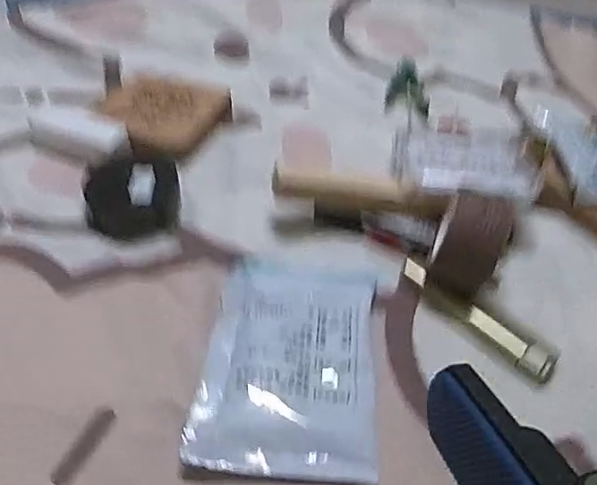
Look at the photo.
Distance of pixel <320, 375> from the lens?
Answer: Somewhere near 207 millimeters.
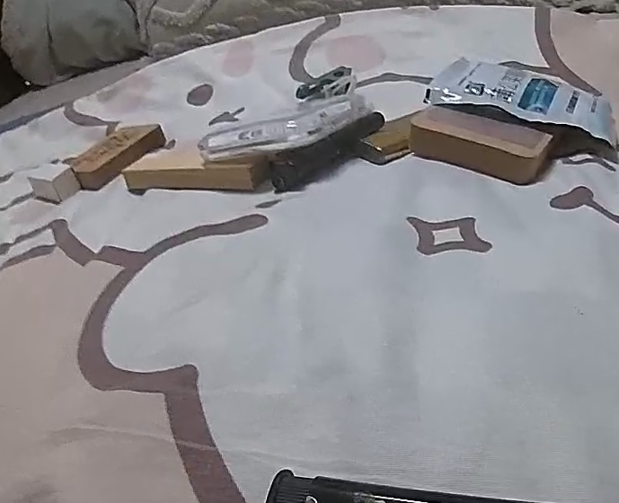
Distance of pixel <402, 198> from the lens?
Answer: Somewhere near 225 millimeters.
